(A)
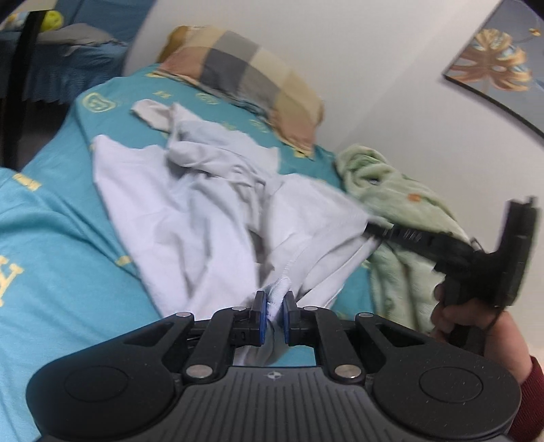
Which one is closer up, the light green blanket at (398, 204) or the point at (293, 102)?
The light green blanket at (398, 204)
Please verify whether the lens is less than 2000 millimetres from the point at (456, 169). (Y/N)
Y
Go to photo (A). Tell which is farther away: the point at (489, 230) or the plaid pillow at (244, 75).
The plaid pillow at (244, 75)
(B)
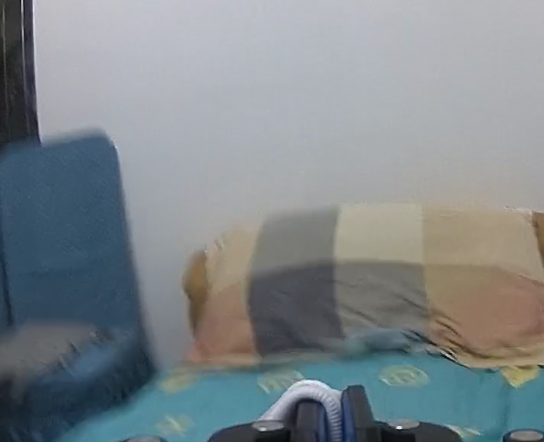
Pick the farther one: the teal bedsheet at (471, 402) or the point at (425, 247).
The point at (425, 247)
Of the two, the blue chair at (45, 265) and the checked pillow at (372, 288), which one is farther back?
The blue chair
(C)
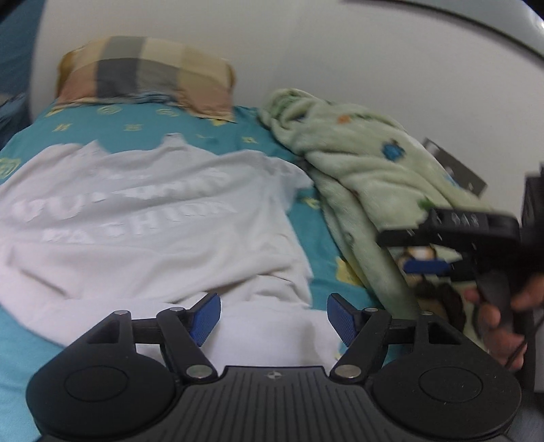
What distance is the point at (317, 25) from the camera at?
935 millimetres
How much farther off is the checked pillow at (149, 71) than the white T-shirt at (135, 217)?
415 millimetres
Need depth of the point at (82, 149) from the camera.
359 millimetres
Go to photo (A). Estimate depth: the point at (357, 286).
506 millimetres
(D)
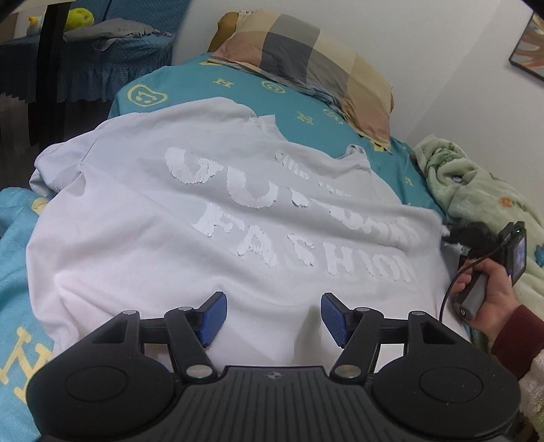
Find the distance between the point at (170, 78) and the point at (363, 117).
673 millimetres
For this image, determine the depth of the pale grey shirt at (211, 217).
206 millimetres
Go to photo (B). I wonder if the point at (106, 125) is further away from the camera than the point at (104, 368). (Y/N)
Y
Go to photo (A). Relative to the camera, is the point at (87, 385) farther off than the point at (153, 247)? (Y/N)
N
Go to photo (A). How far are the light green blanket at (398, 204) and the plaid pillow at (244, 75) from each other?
733 millimetres
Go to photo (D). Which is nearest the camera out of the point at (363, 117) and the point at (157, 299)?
The point at (157, 299)
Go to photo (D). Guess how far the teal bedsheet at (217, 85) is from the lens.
469 millimetres
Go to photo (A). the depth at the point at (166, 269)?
218 millimetres
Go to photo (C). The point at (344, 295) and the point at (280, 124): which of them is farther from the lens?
The point at (280, 124)
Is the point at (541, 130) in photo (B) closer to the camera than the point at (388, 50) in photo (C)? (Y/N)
N
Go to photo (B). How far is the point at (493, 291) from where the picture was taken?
976 millimetres
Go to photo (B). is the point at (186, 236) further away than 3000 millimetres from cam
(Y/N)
N
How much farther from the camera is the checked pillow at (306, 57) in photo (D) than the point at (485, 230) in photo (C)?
555 millimetres
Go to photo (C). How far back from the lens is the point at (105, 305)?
190 millimetres
